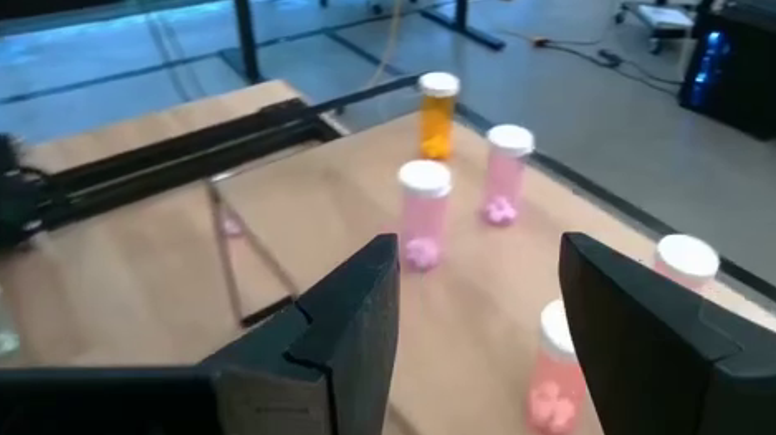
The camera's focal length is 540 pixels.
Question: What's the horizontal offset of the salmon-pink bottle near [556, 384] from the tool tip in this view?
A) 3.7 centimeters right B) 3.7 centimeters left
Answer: A

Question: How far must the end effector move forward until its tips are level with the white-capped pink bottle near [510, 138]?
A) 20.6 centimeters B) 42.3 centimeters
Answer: A

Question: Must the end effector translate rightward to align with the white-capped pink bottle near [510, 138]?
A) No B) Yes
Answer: B

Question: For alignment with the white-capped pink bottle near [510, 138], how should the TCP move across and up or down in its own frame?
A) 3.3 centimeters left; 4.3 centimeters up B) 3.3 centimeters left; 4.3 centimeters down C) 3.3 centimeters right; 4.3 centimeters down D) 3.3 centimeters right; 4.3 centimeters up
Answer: C

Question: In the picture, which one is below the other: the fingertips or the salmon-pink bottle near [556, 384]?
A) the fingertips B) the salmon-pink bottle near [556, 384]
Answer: B

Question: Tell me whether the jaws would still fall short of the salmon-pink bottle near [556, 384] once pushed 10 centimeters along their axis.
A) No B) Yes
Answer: A

